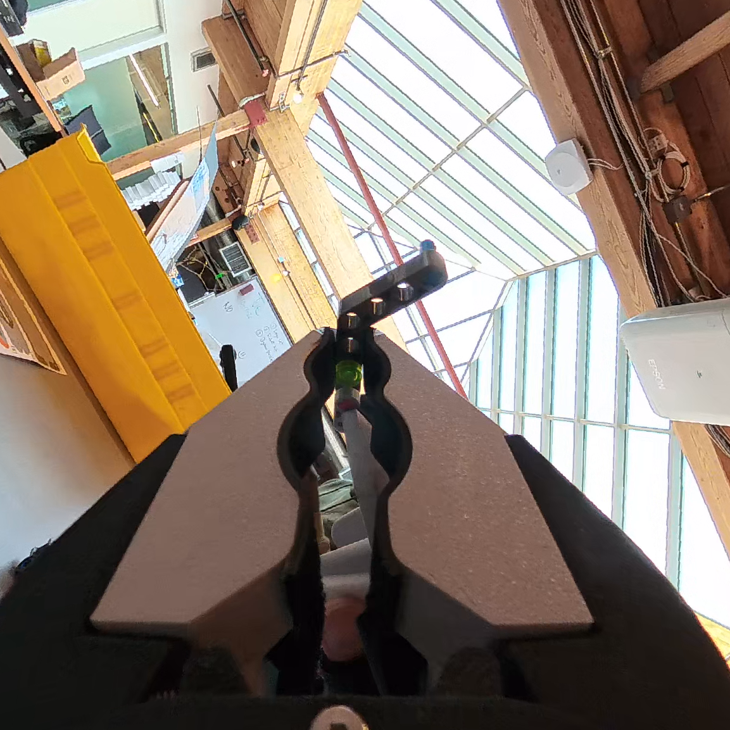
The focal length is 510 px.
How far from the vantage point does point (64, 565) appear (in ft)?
0.229

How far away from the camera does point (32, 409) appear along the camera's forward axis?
0.912ft

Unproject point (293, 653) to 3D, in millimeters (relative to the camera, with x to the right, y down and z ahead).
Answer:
(-23, 93, 160)

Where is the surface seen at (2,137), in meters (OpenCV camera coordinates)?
(-0.582, -0.362, 0.819)

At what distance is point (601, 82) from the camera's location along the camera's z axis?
2.540 m

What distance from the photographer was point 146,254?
438 millimetres

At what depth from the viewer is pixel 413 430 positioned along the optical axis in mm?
96

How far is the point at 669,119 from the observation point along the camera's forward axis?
267.1cm

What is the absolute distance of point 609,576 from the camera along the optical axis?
2.73 inches

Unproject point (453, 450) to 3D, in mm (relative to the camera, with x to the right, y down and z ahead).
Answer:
(16, 16, 92)

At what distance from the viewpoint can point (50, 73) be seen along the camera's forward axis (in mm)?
2601

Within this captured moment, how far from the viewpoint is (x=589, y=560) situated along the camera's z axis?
0.235 feet

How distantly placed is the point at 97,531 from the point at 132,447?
0.402 m

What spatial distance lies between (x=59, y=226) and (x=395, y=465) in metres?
0.434
